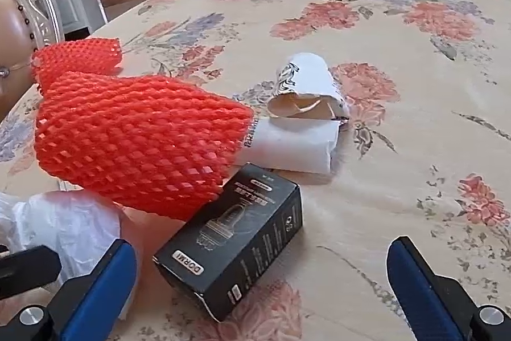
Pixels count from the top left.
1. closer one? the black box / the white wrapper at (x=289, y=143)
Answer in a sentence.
The black box and the white wrapper at (x=289, y=143) differ in depth, and the closer of them is the black box.
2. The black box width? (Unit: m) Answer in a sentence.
For the black box, the width is 0.050 m.
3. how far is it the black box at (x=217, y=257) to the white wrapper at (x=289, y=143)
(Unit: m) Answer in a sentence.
The distance of the black box at (x=217, y=257) from the white wrapper at (x=289, y=143) is about 0.107 m.
